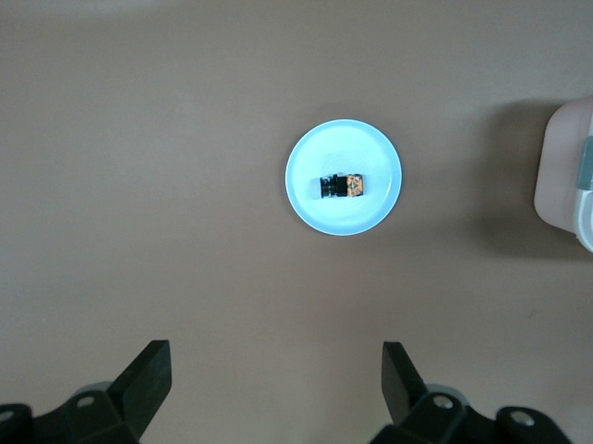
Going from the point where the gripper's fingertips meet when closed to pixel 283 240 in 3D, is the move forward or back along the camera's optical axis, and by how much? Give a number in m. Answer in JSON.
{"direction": "forward", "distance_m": 0.455}

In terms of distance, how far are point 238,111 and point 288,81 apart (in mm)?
93

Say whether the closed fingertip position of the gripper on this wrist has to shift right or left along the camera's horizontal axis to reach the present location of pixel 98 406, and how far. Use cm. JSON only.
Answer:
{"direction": "left", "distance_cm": 4.7}

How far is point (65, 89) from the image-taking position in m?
0.585

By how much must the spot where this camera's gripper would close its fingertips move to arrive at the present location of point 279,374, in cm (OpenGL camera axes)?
(-2.7, -21.4, -50.2)

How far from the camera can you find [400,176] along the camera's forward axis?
57.6 cm

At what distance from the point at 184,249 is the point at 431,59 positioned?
1.675 feet

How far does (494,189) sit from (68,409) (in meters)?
0.634

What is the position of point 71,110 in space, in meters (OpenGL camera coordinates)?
(-0.378, 0.192, -0.590)

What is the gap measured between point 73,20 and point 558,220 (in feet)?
2.644

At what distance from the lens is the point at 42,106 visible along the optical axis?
1.940ft

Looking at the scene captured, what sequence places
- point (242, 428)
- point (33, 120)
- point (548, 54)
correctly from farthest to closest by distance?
1. point (242, 428)
2. point (33, 120)
3. point (548, 54)

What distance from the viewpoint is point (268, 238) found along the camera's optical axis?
61.9cm

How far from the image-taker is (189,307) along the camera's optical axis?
2.125 feet

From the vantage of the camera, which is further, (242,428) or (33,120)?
(242,428)

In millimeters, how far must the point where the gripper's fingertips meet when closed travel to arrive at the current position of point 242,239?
467

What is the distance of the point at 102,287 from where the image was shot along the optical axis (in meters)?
0.646

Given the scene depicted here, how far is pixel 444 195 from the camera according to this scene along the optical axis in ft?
1.952

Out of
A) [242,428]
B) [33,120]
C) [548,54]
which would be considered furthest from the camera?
[242,428]

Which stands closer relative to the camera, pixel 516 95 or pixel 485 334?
pixel 516 95

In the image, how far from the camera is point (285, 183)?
58.4 cm

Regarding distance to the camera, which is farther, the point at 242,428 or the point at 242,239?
the point at 242,428

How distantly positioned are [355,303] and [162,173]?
401 mm

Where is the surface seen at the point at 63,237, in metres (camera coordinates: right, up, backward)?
(-0.418, -0.020, -0.631)

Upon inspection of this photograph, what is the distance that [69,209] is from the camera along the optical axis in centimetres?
62.2

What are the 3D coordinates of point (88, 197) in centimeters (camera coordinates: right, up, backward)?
(-36.5, 4.9, -61.7)

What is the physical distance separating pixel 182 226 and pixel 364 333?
14.75 inches
